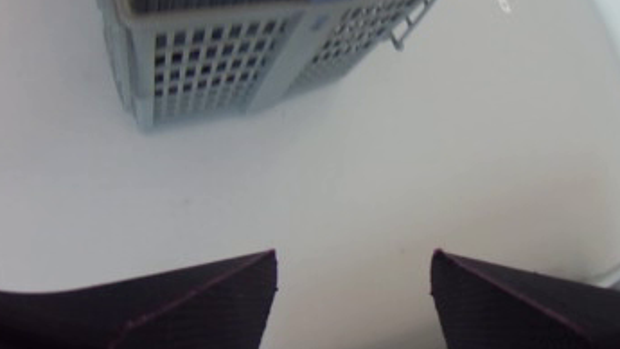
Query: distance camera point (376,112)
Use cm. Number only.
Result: 27.9
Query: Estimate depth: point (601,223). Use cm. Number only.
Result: 35.1
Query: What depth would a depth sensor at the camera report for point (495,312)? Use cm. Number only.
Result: 7.7
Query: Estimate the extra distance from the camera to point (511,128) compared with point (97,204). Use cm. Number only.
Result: 12.6
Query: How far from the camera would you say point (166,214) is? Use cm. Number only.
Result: 21.4
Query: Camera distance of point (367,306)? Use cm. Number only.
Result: 24.2
